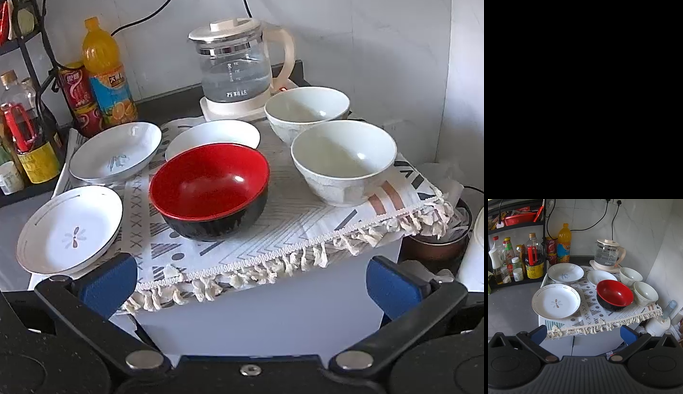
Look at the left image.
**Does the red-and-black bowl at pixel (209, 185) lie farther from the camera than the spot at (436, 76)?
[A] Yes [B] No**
B

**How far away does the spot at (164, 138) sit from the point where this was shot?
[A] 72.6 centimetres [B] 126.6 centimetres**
A

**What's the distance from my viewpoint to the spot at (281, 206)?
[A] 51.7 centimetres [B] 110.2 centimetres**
A

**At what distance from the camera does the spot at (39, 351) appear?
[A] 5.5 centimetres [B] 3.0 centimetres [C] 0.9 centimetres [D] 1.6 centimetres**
A

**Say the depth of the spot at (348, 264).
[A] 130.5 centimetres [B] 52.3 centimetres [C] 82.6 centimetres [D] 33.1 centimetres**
B

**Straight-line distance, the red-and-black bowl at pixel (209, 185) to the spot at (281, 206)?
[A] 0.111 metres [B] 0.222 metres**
A

